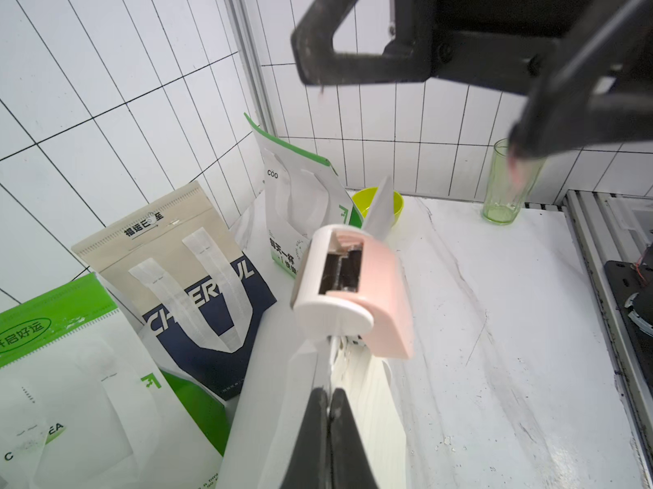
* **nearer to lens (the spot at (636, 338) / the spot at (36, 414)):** The spot at (36, 414).
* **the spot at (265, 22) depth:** 603 millimetres.
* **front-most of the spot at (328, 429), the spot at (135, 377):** The spot at (328, 429).
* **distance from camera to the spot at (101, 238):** 246 millimetres.
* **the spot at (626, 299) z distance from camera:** 396 millimetres.
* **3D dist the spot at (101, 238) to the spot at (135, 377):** 119 millimetres.
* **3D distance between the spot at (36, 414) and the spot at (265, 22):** 706 millimetres.
